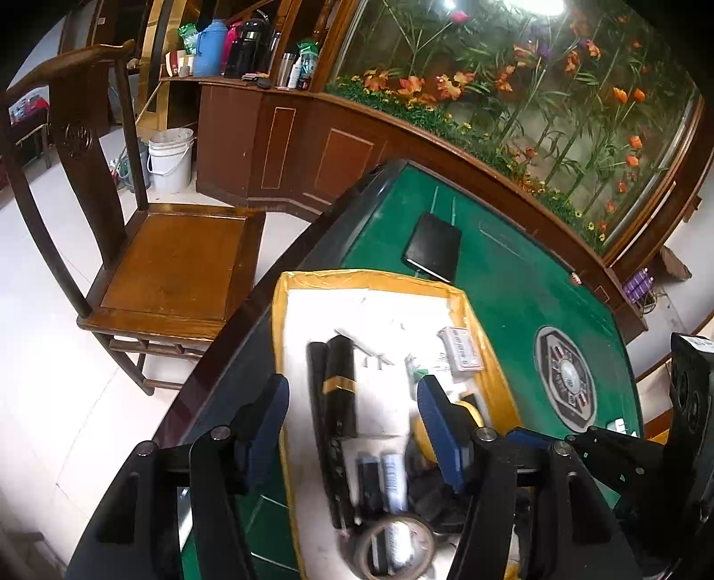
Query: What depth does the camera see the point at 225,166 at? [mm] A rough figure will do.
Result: 1243 mm
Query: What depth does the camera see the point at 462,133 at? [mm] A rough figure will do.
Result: 1013 mm
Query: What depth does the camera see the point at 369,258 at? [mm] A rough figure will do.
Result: 320 mm
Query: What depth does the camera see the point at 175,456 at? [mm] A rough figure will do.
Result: 65 mm
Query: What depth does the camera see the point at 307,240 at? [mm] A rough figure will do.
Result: 311 mm
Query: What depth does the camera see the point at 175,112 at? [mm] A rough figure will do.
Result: 1153 mm
